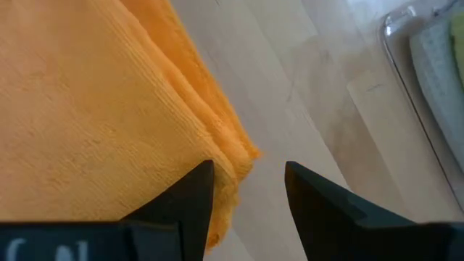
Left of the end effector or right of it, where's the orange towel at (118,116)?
Left.
